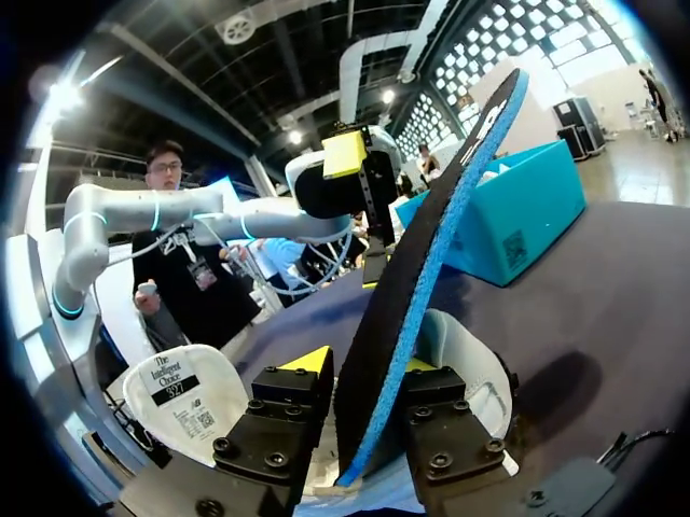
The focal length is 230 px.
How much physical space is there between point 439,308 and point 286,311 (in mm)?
638

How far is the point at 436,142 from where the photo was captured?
6.30 metres

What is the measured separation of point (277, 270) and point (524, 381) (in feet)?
11.15

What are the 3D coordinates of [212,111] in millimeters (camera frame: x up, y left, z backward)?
(3693, 3545, -3643)

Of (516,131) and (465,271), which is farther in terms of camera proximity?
(516,131)

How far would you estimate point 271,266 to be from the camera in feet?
10.77

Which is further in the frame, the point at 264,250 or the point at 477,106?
the point at 477,106

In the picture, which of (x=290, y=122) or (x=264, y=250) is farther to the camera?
(x=290, y=122)

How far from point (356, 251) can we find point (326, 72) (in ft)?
17.72

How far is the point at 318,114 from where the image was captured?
568.1 centimetres

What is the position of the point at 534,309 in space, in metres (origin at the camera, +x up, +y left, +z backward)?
(-0.050, -0.195, -0.197)

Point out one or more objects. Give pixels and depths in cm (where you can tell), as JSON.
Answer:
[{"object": "insole", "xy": [431, 237]}, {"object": "shoe", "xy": [469, 366], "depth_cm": 9.4}]

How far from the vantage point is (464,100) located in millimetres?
4794

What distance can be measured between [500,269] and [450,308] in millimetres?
91

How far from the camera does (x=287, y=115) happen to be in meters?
5.24

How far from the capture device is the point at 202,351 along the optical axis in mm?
104

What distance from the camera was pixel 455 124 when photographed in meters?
5.55

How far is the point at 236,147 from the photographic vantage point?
198.92 inches
